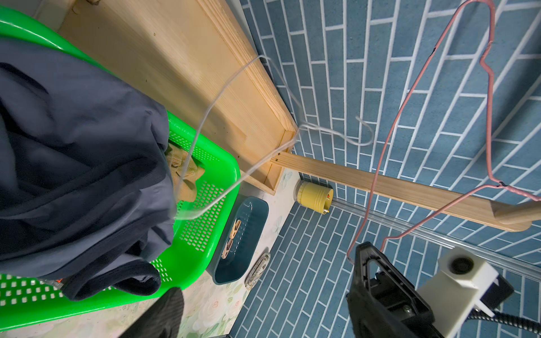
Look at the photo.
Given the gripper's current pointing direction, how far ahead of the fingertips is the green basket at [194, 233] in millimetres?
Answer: 256 millimeters
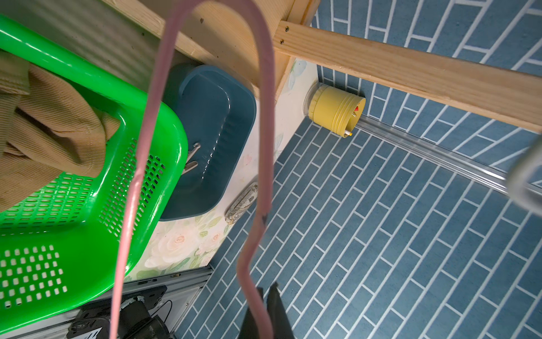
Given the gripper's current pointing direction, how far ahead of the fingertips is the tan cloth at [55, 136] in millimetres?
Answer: 129 millimeters
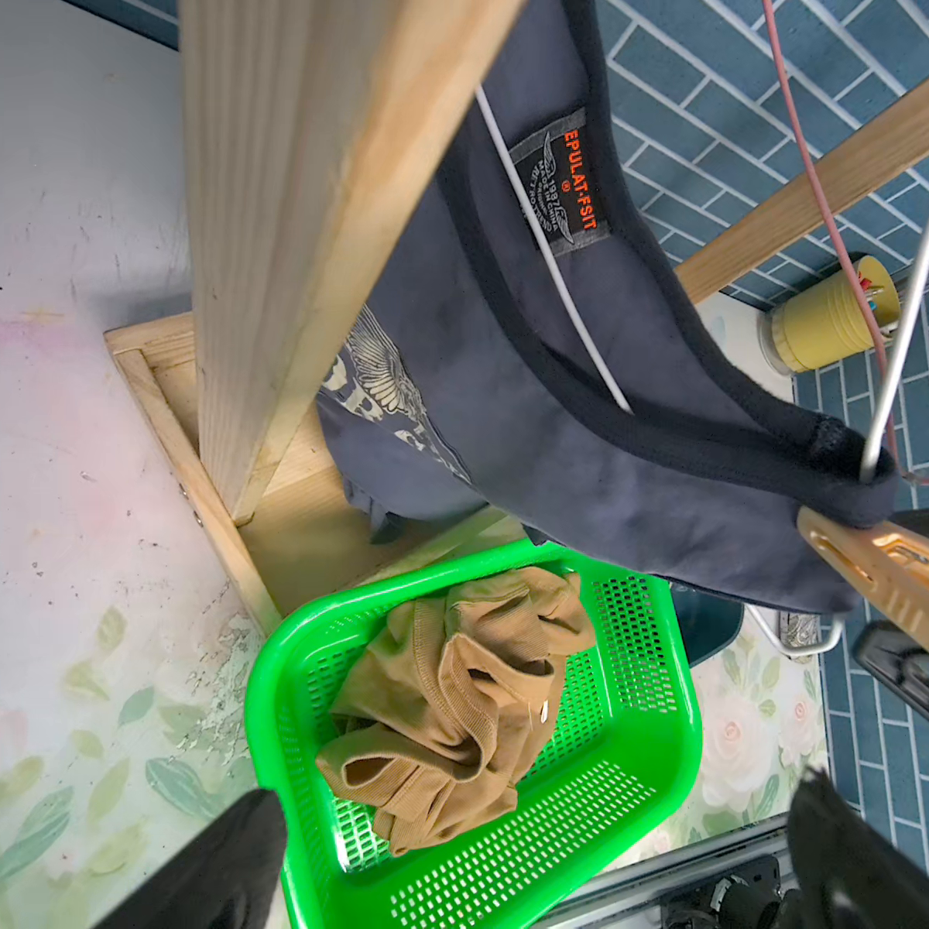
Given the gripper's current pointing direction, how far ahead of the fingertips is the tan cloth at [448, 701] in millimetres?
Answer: 216 millimeters
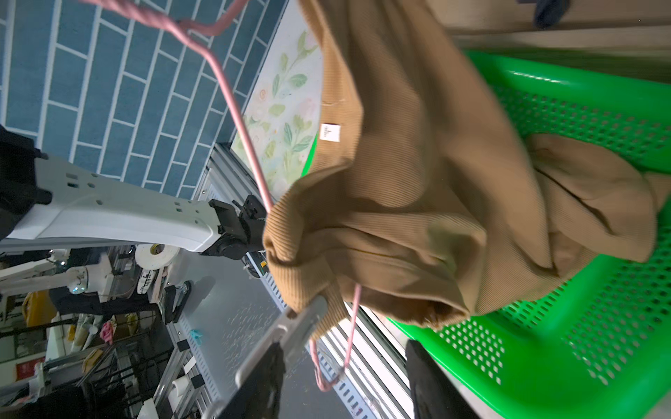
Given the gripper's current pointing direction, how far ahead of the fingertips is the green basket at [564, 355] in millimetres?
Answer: 93 millimeters
